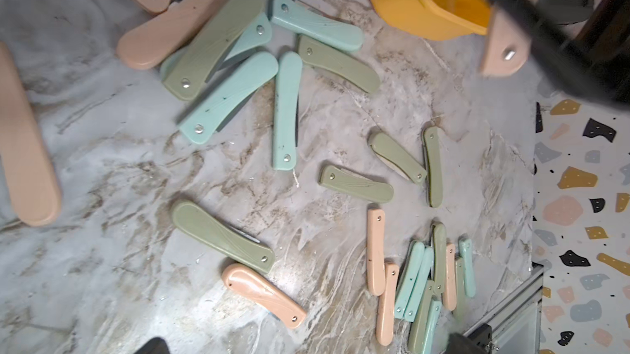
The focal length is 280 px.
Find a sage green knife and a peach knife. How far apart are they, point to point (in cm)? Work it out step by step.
Sage green knife: pixel (192, 219), depth ≈ 21.5 cm
Peach knife: pixel (241, 279), depth ≈ 24.1 cm
Offset in the image plane ≈ 6.1 cm
Depth offset = 24.1 − 21.5 = 2.6 cm
Straight-line distance = √(offset in the image plane² + depth offset²) = √(6.1² + 2.6²) = 6.6 cm
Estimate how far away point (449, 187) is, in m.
0.390
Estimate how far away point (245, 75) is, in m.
0.223
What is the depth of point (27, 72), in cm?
16.9
